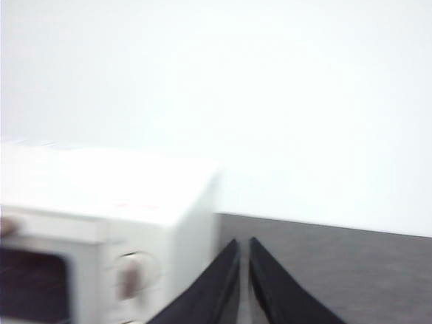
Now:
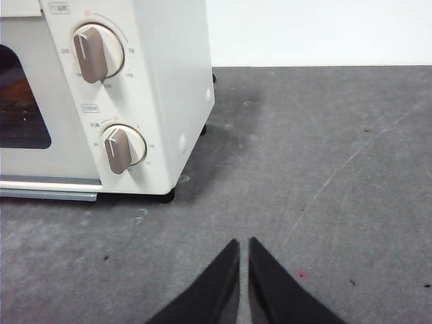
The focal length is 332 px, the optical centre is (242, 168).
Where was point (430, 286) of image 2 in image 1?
out of view
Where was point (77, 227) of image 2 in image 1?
out of view
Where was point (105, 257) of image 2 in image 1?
out of view
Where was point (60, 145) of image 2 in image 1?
out of view
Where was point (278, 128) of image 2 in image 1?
hidden
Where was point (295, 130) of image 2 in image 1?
hidden
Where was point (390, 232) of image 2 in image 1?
out of view
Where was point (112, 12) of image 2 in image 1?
[153, 251]
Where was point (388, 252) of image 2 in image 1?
out of view
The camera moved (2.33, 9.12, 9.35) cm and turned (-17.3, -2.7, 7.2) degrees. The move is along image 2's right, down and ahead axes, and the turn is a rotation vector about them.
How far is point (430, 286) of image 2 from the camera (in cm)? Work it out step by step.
Same point in image 1: out of view, so can't triangulate
Depth by eye ≈ 24.4 cm
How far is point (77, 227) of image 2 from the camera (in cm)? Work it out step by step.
Same point in image 1: out of view, so can't triangulate
Depth by eye ≈ 30.8 cm
